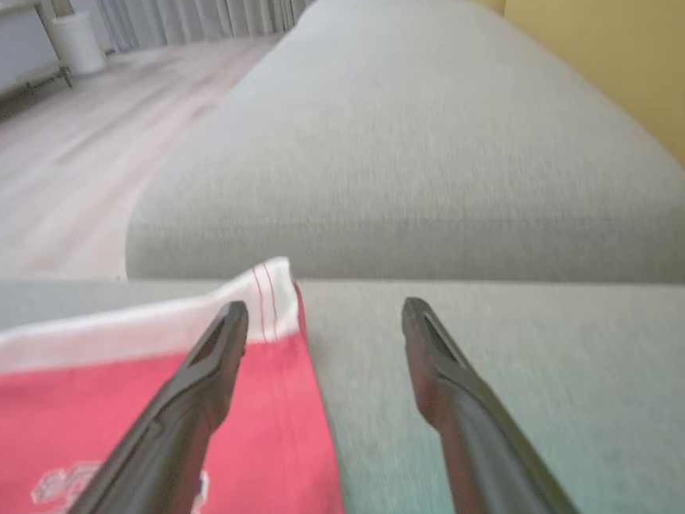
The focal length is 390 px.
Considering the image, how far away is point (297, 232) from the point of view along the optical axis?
34.4 cm

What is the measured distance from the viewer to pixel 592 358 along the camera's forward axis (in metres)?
0.167

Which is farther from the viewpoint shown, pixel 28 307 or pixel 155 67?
pixel 155 67

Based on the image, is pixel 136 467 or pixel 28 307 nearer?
pixel 136 467

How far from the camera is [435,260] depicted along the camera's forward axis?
32.9 centimetres

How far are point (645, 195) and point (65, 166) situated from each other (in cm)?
169.6

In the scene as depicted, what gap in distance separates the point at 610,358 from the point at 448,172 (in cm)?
21.8

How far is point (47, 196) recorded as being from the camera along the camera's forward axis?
1.219m

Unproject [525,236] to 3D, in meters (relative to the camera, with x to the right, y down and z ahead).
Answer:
(0.146, -0.016, 0.320)

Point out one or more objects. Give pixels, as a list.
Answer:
- shorts (50, 414)

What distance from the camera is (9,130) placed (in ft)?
6.107

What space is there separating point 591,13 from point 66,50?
10.041ft

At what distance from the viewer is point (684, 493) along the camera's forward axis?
0.119 meters

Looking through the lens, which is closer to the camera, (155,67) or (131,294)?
(131,294)

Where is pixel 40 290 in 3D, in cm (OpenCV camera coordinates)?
(-21.0, 2.3, 25.5)

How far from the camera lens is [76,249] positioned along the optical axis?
95.5 centimetres

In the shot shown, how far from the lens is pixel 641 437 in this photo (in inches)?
5.30

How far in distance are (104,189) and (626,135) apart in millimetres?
1320
